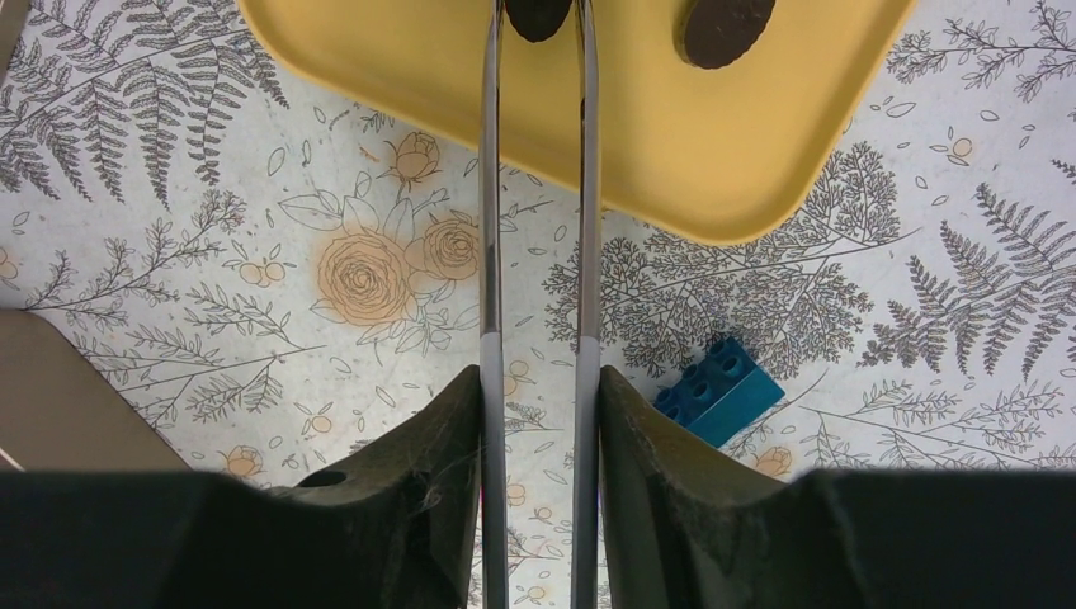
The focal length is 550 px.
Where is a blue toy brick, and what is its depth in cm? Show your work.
Pixel: (722, 393)
Edge pixels: (689, 366), (745, 427)
Span in pixels = √((745 − 689)² + (427 − 366)²) = 83 px
Physical span ≈ 3.5 cm
Distance from the camera = focal length × physical span / span in pixels = 550 × 3.5 / 83 = 23.2 cm
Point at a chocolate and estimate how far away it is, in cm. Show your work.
Pixel: (715, 41)
Edge pixels: (683, 34), (759, 34)
Span in pixels = 759 − 683 = 76 px
Physical span ≈ 2.6 cm
Distance from the camera = focal length × physical span / span in pixels = 550 × 2.6 / 76 = 18.8 cm
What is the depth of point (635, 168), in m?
0.216
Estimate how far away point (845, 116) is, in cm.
20.0
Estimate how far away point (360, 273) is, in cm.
23.3
